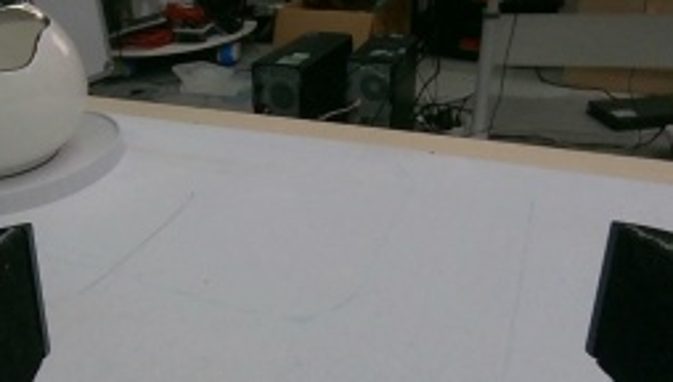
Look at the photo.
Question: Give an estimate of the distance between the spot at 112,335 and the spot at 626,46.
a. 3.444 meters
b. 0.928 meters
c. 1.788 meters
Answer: c.

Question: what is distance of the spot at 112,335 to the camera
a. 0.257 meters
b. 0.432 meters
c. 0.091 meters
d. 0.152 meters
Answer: a.

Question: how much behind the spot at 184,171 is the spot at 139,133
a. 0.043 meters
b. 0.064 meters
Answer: b.

